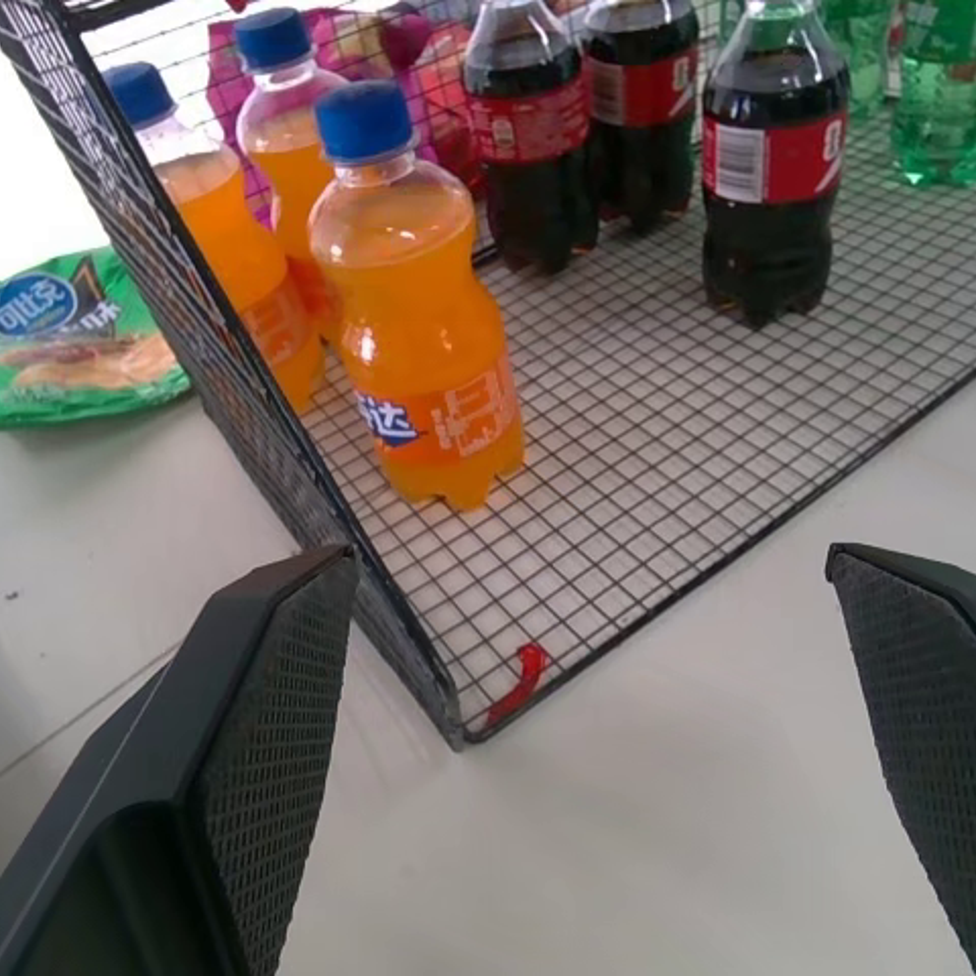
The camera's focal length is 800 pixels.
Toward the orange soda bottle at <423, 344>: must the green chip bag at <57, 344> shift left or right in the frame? Right.
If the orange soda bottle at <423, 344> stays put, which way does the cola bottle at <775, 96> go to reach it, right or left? Left.
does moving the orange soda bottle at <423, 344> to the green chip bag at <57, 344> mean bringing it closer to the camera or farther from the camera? Farther.
